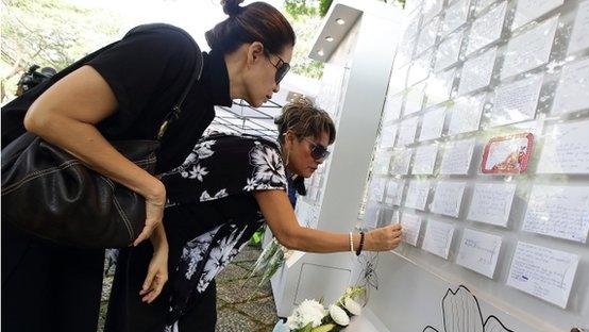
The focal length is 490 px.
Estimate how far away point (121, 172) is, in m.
0.919
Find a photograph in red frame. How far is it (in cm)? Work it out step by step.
Pixel: (507, 154)
Edge pixels: (482, 166), (533, 142)
Size in the image = √((533 - 482)² + (166 - 142)²) = 56 px
Physical size ≈ 10.9 cm
Depth = focal length · physical size / size in the image = 490 · 10.9 / 56 = 95.4 cm
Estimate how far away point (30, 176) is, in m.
0.841
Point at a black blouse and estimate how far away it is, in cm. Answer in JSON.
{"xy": [214, 211], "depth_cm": 120.3}
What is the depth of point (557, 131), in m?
0.846
